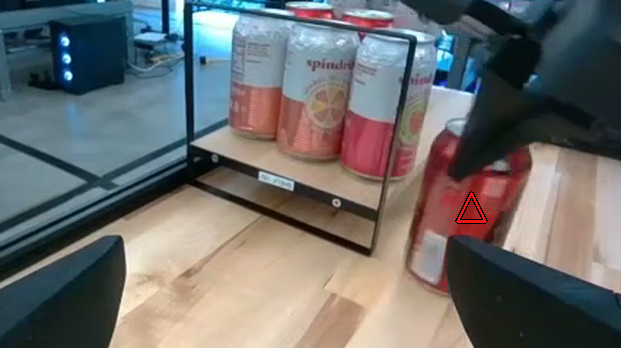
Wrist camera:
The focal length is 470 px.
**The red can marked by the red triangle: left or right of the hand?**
right

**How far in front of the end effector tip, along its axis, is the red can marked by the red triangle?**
18.9 cm

